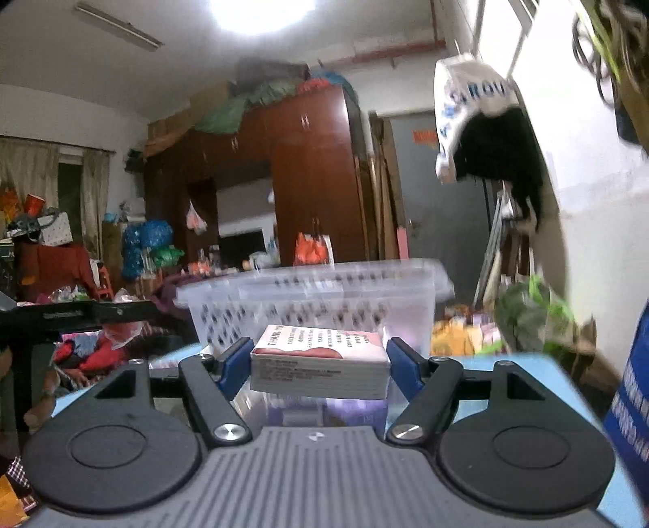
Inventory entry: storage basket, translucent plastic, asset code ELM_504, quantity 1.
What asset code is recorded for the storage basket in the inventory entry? ELM_504
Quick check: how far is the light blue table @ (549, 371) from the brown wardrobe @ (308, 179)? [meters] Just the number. 2.49
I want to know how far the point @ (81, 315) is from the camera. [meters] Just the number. 0.19
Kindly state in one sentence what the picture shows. The picture shows a gripper holding a small printed box in front of a clear plastic basket in a cluttered room.
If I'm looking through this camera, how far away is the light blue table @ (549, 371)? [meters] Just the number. 0.27
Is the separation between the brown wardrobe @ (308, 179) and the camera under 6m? yes
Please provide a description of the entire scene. A gripper with black arms and blue pads holds a small white box with red markings in front of a translucent plastic basket on a light blue surface. Behind it is a cluttered room with a large brown wardrobe, a grey door and curtains at the left. Assorted bags and household items are piled around the room, and a bright light shines from above.
